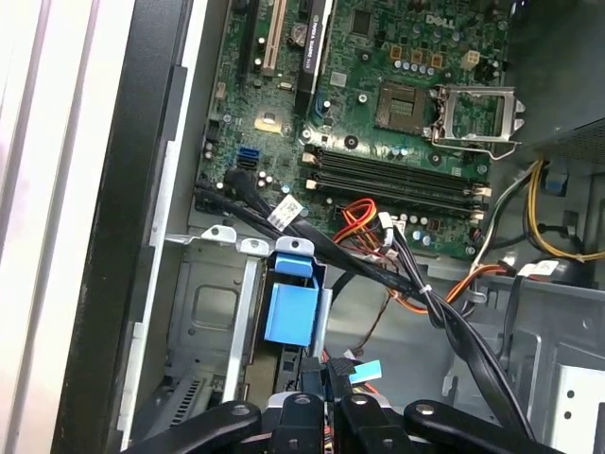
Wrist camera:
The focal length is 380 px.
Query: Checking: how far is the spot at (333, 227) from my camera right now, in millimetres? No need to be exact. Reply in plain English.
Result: Depth: 312 mm.
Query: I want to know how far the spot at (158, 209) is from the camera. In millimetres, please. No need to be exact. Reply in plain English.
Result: The spot at (158, 209) sits about 155 mm away.
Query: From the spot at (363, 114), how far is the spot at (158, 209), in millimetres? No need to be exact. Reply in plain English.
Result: Approximately 217 mm.
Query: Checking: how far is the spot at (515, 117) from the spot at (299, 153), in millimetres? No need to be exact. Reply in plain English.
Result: About 179 mm.
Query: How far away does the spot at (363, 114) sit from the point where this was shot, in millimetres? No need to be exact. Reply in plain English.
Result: That's 318 mm.
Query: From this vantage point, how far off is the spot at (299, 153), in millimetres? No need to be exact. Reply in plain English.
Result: Around 312 mm.
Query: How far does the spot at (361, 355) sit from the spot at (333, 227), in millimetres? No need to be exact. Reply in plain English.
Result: Roughly 115 mm in a straight line.
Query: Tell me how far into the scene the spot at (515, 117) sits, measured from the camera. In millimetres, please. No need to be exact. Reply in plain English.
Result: 303 mm, roughly.
